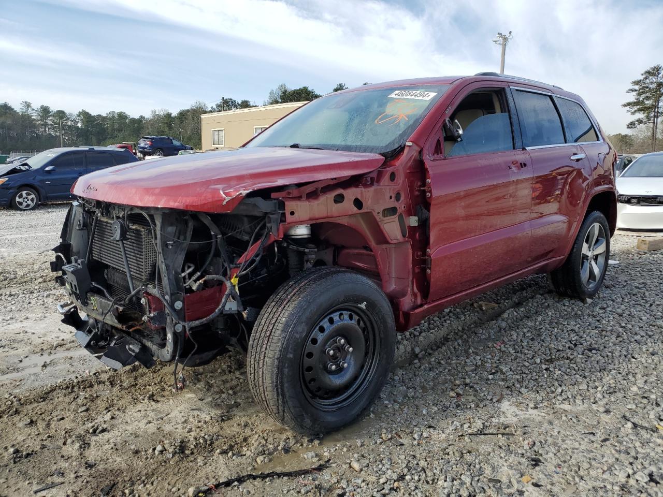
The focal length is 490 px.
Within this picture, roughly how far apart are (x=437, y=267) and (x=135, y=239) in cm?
181

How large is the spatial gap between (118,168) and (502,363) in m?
3.00

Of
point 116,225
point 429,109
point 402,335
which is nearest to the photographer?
point 116,225

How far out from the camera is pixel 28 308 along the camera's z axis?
4785 millimetres

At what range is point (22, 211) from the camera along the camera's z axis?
40.7ft

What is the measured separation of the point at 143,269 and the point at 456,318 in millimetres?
2870

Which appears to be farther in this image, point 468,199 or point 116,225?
point 468,199

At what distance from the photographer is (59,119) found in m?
78.3

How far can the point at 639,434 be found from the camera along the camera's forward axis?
2736 millimetres

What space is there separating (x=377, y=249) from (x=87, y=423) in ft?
6.44

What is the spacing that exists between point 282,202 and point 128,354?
1.23 meters

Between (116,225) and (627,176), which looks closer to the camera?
(116,225)

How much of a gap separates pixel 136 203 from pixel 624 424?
9.64 ft

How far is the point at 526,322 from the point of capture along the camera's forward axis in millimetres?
4414

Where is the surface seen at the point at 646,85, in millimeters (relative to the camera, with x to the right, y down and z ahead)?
(27496, -14256, 43000)

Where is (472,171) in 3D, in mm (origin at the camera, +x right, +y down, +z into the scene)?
(944, -520, 3309)

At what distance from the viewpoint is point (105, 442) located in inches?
105

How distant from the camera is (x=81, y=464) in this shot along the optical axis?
2.47 meters

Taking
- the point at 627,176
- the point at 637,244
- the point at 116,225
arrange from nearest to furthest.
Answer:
the point at 116,225, the point at 637,244, the point at 627,176

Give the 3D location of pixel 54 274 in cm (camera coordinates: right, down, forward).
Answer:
(-326, 30, 579)

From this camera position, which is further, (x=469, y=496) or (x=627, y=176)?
(x=627, y=176)

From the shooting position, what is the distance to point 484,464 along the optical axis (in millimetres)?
2469

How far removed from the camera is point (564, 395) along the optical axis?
3.18m
